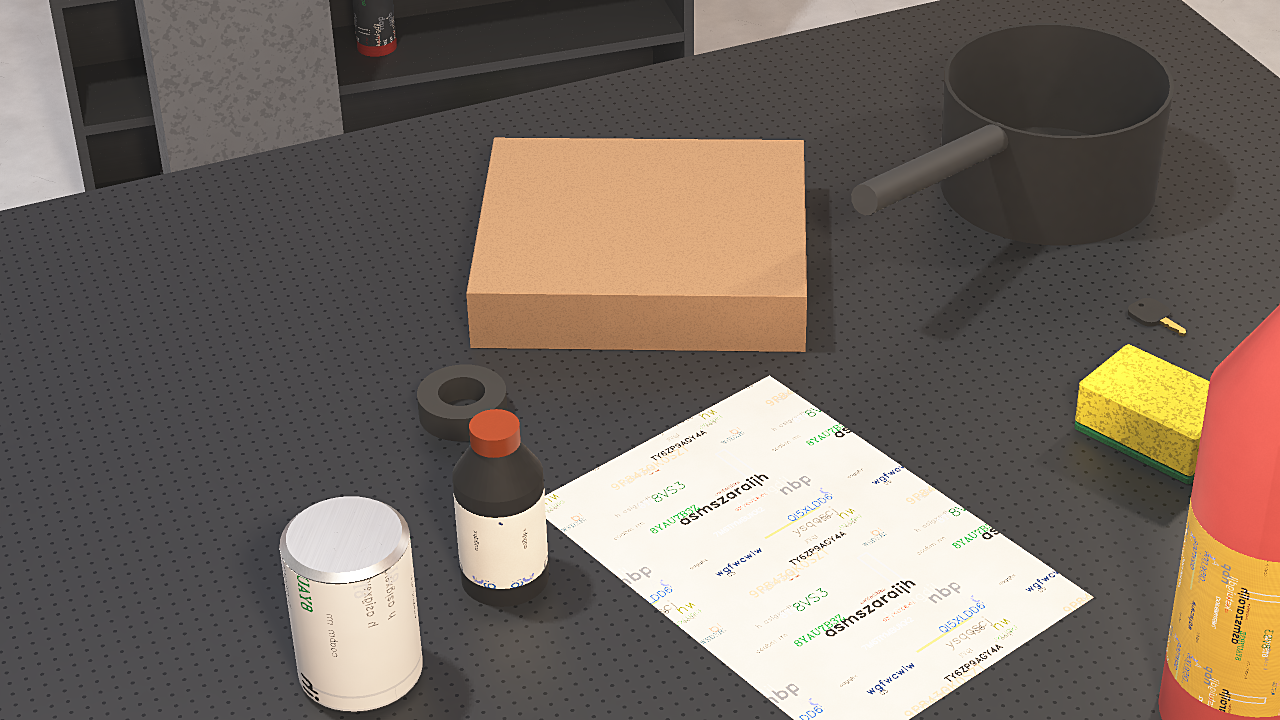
depth of the sponge seen at (1145, 410): 1.53 m
the box seen at (641, 246) vs the can seen at (352, 603) closest: the can
point (451, 213) behind point (703, 571) (depth): 0.33 m
point (610, 420) z distance from camera: 1.60 m
point (756, 77) distance from viewpoint: 1.96 m
direct distance the can seen at (352, 603)–the box seen at (641, 246): 0.44 m
camera range to point (468, 187): 1.84 m
